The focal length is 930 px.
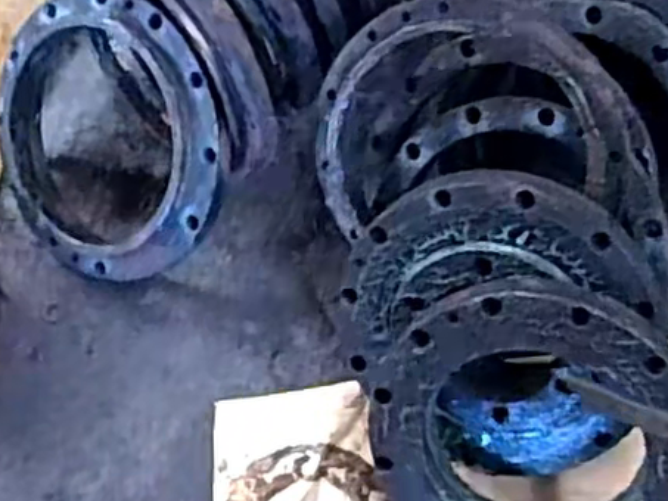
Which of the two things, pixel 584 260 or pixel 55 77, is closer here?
pixel 584 260

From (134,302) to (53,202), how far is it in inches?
4.63

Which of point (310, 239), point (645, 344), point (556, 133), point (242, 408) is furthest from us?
point (310, 239)

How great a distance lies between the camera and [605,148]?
0.637 m

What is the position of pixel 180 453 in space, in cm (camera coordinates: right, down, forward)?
(-12.2, 16.3, 77.3)

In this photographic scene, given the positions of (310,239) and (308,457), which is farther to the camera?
(310,239)

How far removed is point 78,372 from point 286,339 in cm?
16.9

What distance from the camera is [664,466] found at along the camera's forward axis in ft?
2.060

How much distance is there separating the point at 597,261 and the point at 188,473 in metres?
0.370

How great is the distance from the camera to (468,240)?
65.8 cm

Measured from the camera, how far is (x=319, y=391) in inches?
29.74

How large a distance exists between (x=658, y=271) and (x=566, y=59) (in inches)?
6.69

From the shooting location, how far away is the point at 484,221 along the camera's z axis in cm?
64.9

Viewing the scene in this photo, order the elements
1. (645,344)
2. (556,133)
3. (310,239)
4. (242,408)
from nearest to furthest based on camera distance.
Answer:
1. (645,344)
2. (556,133)
3. (242,408)
4. (310,239)

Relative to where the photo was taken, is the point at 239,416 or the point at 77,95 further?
the point at 77,95

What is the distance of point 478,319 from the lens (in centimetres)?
63.5

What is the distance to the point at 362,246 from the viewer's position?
2.282 feet

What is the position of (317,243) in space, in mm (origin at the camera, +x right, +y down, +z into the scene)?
(-13, -6, 828)

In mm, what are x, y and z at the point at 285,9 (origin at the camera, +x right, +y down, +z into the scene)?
(-36, -181, 706)

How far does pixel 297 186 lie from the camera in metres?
0.842

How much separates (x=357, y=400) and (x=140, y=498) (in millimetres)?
187

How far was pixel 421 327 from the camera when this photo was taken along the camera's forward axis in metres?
0.657

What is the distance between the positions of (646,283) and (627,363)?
6.0 cm
